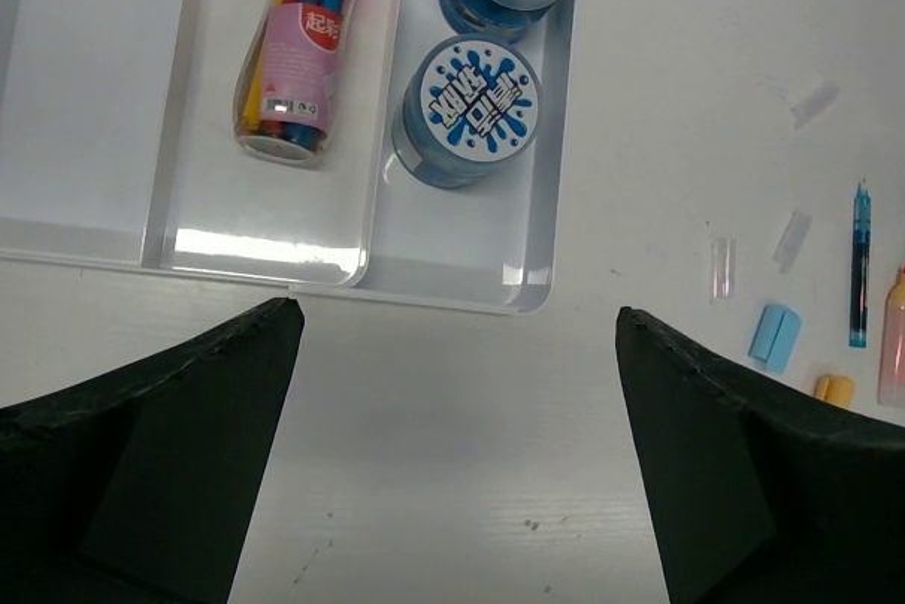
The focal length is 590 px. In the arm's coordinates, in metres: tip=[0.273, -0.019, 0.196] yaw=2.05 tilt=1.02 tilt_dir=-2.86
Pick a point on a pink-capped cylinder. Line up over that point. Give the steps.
Pink-capped cylinder: pixel (284, 109)
Spot straight below the gripper: (369, 313)
Offset right in the image ≈ -0.048 m
Offset up in the image ≈ 0.095 m
Image right, in the arm's axes = (cos(yaw), sin(yaw)) = (cos(2.05), sin(2.05)) = (-0.461, 0.887)
Image up, in the arm's axes = (-sin(yaw), cos(yaw)) = (-0.887, -0.461)
Move = offset right × image right + offset up × image up = -0.048 × (-0.461, 0.887) + 0.095 × (-0.887, -0.461) = (-0.062, -0.086) m
Target = tip + move = (0.273, -0.019) + (-0.062, -0.086) = (0.211, -0.105) m
Distance to move = √((-0.062)² + (-0.086)²) = 0.106 m
Lined up already (within 0.02 m)? 0.106 ≥ 0.02, so no
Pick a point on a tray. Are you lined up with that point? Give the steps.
Tray: pixel (127, 177)
Spot straight below the gripper: (369, 313)
Offset right in the image ≈ -0.124 m
Offset up in the image ≈ 0.068 m
Image right, in the arm's axes = (cos(yaw), sin(yaw)) = (cos(2.05), sin(2.05)) = (-0.461, 0.887)
Image up, in the arm's axes = (-sin(yaw), cos(yaw)) = (-0.887, -0.461)
Move = offset right × image right + offset up × image up = -0.124 × (-0.461, 0.887) + 0.068 × (-0.887, -0.461) = (-0.003, -0.141) m
Target = tip + move = (0.273, -0.019) + (-0.003, -0.141) = (0.270, -0.160) m
Distance to move = √((-0.003)² + (-0.141)²) = 0.141 m
Lined up (within 0.02 m)? 0.141 ≥ 0.02, so no
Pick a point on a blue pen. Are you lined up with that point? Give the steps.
Blue pen: pixel (860, 208)
Spot straight below the gripper: (369, 313)
Offset right in the image ≈ 0.354 m
Offset up in the image ≈ 0.079 m
Image right, in the arm's axes = (cos(yaw), sin(yaw)) = (cos(2.05), sin(2.05)) = (-0.461, 0.887)
Image up, in the arm's axes = (-sin(yaw), cos(yaw)) = (-0.887, -0.461)
Move = offset right × image right + offset up × image up = 0.354 × (-0.461, 0.887) + 0.079 × (-0.887, -0.461) = (-0.233, 0.278) m
Target = tip + move = (0.273, -0.019) + (-0.233, 0.278) = (0.040, 0.259) m
Distance to move = √((-0.233)² + 0.278²) = 0.363 m
Lined up (within 0.02 m)? 0.363 ≥ 0.02, so no
